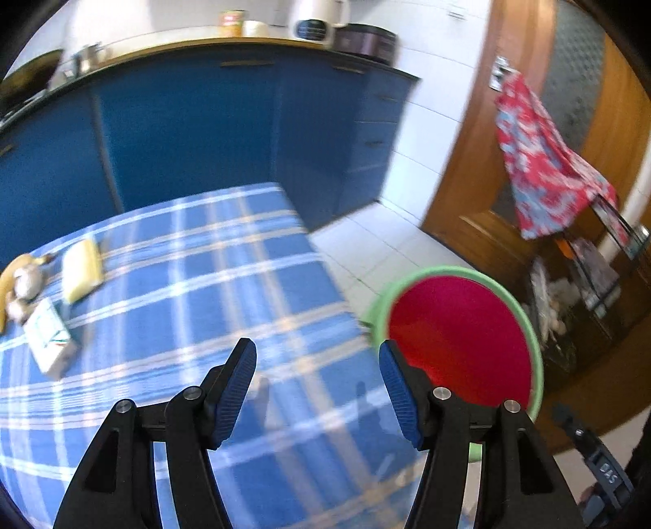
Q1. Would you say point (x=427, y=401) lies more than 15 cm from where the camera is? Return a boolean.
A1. false

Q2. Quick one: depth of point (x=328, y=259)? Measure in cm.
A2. about 106.0 cm

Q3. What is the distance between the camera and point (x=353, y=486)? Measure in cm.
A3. about 12.5 cm

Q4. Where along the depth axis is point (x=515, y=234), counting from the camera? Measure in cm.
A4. about 90.1 cm

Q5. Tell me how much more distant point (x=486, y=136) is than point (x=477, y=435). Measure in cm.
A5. about 71.9 cm

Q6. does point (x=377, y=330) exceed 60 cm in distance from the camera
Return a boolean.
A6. false

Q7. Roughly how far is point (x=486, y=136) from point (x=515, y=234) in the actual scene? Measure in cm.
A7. about 46.8 cm

